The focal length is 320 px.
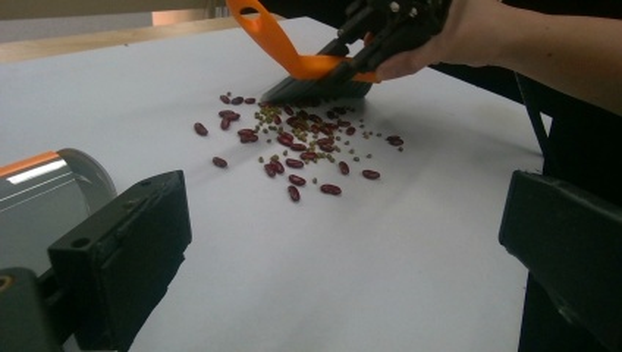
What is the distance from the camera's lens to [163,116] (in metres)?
0.303

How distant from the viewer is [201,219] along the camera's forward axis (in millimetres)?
219

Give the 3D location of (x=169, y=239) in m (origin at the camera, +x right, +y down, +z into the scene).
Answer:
(-0.035, 0.016, 0.079)

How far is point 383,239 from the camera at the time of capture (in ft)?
0.779

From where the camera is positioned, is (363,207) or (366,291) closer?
(366,291)

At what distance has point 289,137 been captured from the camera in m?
0.312

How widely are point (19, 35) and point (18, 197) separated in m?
1.429

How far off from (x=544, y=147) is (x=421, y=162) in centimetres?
18.7

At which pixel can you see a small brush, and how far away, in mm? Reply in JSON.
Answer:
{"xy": [308, 69], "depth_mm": 310}

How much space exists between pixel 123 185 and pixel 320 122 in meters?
0.200

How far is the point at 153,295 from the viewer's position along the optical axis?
7.2cm

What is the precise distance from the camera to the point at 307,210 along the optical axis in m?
0.246

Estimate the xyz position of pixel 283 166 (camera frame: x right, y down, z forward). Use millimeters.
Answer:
(-24, -8, 277)

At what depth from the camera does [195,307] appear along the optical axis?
17.2cm

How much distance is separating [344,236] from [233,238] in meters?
0.078

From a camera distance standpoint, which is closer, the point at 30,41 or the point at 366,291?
the point at 366,291

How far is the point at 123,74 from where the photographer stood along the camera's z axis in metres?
0.350

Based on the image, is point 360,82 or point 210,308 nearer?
point 210,308
